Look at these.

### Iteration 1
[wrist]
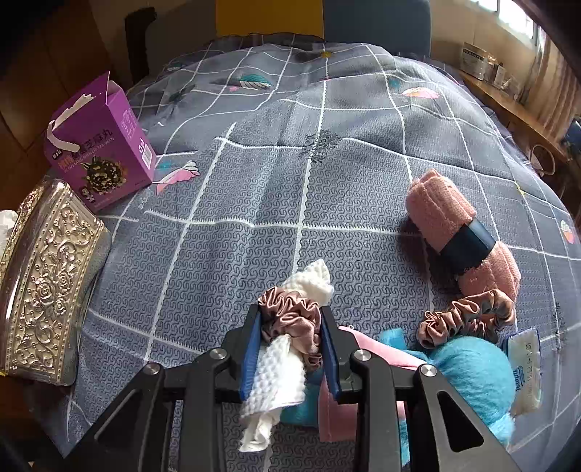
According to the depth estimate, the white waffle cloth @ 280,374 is 3.5 inches from the camera.

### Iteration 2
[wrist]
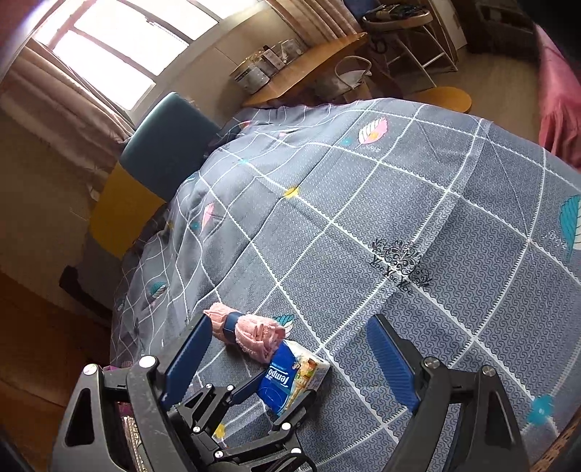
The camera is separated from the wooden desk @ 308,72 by 23.0 inches.
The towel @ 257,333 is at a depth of 9.1 inches.
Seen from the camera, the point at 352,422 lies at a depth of 6.2 inches.

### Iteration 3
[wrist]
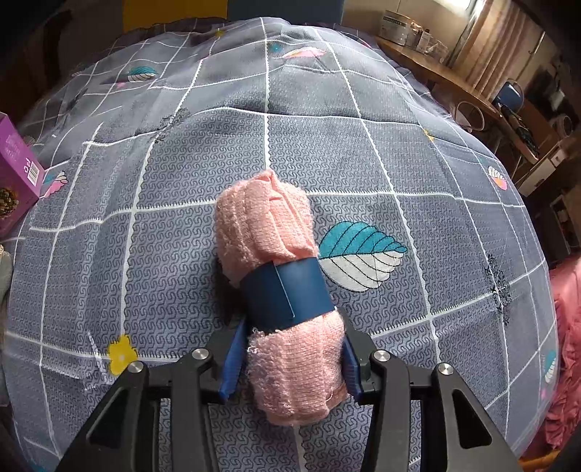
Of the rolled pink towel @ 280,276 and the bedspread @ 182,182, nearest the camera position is the rolled pink towel.
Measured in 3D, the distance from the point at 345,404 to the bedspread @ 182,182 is 7.6 inches.
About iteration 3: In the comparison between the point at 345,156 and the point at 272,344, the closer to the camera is the point at 272,344.
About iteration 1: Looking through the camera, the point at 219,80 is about 13.8 inches away.
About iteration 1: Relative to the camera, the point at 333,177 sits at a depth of 7.7 inches.
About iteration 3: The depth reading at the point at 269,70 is 8.4 inches.
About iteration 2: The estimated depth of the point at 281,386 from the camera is 7.6 inches.
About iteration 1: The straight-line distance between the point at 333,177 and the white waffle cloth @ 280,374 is 6.7 inches.
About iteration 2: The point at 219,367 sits 11.7 inches from the camera.
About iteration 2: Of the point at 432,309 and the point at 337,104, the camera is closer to the point at 432,309.
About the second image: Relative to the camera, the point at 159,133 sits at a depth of 27.6 inches.
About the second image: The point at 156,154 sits 28.8 inches from the camera.
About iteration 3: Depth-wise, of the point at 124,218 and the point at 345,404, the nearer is the point at 345,404.
